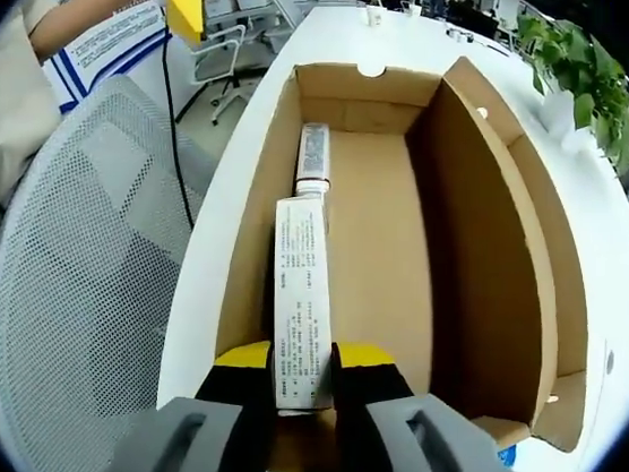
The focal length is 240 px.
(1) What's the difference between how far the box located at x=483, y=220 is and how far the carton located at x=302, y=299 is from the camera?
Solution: 22 millimeters
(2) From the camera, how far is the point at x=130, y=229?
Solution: 179 millimeters
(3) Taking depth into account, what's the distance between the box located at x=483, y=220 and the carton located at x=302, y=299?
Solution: 133 millimeters
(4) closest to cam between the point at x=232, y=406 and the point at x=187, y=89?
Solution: The point at x=232, y=406
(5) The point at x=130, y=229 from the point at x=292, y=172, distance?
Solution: 165 millimeters
